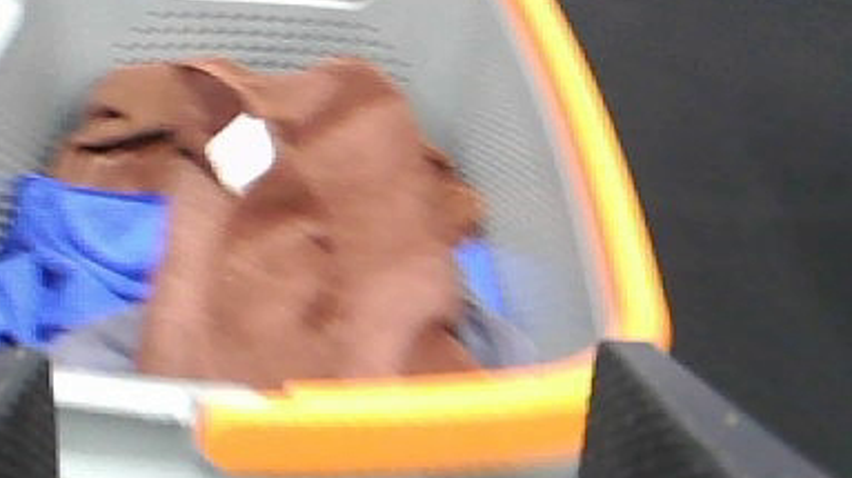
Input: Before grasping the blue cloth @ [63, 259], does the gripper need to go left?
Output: yes
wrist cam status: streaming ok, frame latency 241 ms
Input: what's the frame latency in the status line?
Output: The frame latency is 241 ms.
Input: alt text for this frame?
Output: A blurry gripper view of a basket holding crumpled fabric.
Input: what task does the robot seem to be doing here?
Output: Handling laundry in a basket
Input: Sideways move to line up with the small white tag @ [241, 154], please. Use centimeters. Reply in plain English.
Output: 3.1cm to the left, more or less.
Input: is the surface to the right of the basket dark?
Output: Yes, the area to the right of it is dark, nearly black.
